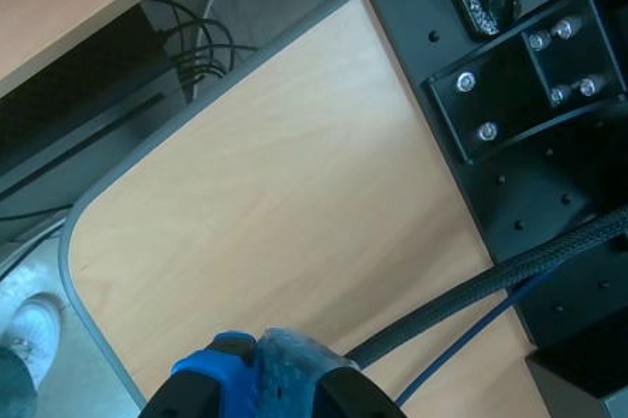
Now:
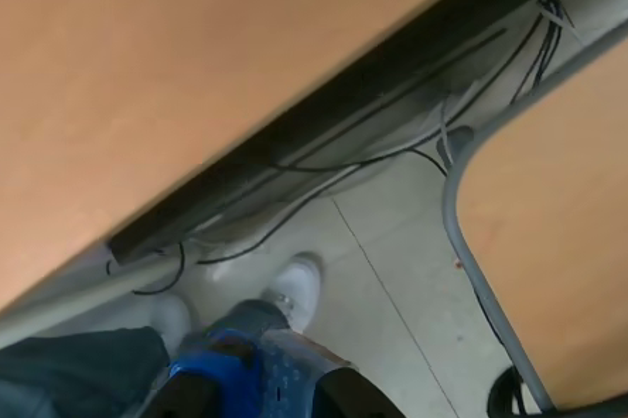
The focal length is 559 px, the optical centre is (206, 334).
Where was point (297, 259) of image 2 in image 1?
[33, 300]
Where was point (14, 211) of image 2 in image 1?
out of view
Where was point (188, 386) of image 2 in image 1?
on the gripper
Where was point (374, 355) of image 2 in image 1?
[119, 391]
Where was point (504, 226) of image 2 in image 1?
[116, 286]
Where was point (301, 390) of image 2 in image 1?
on the gripper
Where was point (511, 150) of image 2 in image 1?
[112, 215]
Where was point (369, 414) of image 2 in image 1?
on the gripper
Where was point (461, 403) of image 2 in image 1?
out of view
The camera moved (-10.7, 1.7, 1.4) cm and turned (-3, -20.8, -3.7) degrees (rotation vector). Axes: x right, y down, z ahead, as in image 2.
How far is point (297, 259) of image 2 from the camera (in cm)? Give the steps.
Same point in image 1: (33, 300)
Lens distortion: small
With the camera's turn undone = (33, 300) rotated by (3, 20.8, 3.7) degrees = (244, 268)
Disparity in x = 244 - 297 = -53 px
Pixels from centre = 244 - 206 = 38 px
Depth = (focal length × move right - pixels from centre × move ahead) / disparity = (559 × (-10.7) - 38 × 1.4) / (-53) = (-5981.3 - 53.2) / (-53) = -6034.5 / (-53) = 113.9 cm
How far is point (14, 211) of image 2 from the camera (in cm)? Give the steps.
Same point in image 1: out of view, so can't triangulate
Estimated depth ≈ 48.2 cm
